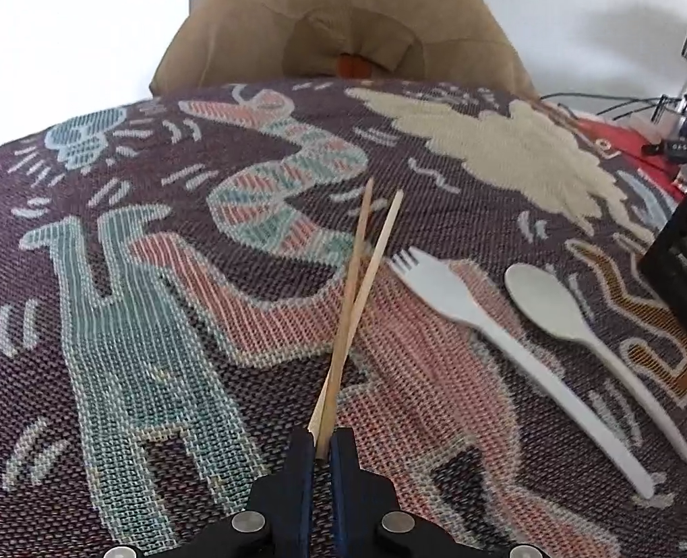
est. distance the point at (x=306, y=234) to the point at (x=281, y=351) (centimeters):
7.5
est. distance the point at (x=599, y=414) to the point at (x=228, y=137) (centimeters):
30.1
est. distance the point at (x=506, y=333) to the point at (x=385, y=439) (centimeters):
8.1
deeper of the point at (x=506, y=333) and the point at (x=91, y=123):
point at (x=91, y=123)
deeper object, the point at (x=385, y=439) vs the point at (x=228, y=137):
point at (x=228, y=137)
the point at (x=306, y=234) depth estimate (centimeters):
22.2
